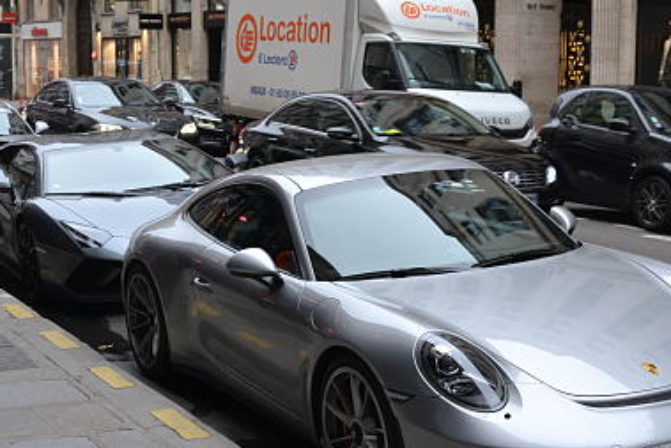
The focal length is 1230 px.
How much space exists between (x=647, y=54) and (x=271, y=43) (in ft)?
24.6

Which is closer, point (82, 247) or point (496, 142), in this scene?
point (82, 247)

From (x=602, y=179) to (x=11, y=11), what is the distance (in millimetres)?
46214

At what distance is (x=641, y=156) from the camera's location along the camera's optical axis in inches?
574

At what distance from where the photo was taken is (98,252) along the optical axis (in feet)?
29.7

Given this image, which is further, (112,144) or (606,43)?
(606,43)

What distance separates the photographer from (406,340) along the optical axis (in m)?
4.79

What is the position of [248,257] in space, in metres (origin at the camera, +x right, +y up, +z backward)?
(-0.40, -0.15, -5.66)

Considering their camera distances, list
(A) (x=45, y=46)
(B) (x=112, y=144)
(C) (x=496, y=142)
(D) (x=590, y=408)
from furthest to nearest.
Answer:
1. (A) (x=45, y=46)
2. (C) (x=496, y=142)
3. (B) (x=112, y=144)
4. (D) (x=590, y=408)

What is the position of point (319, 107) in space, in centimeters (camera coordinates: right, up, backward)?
(-20, 143, -1509)

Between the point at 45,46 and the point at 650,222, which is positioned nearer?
the point at 650,222

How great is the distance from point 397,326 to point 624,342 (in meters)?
0.89

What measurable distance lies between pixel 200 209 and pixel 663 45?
58.7 feet

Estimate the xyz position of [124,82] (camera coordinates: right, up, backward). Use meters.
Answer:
(-4.07, 2.74, -23.82)

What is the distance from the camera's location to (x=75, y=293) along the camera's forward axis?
9172mm

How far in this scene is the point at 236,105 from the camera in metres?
22.1

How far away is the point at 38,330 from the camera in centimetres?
810

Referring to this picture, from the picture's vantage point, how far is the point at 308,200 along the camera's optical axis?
607cm

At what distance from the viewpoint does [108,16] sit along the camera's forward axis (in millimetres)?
46961

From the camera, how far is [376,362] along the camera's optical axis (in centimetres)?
483

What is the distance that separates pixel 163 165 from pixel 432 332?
6.08 meters

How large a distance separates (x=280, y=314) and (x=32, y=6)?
170ft

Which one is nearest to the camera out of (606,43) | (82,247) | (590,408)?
(590,408)
